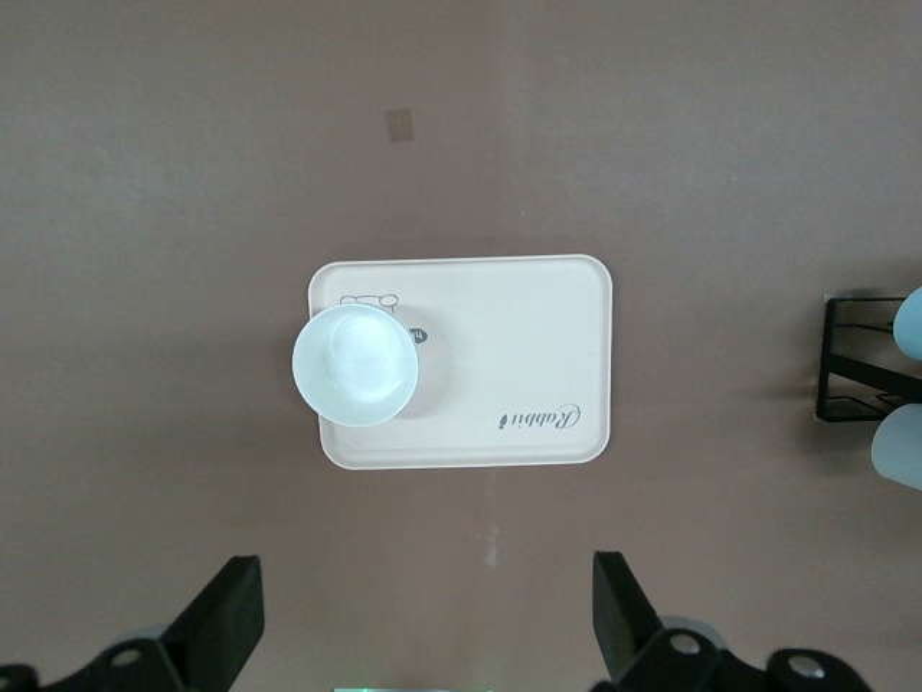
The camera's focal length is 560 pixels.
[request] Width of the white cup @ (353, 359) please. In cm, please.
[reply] It measures about 11.7 cm.
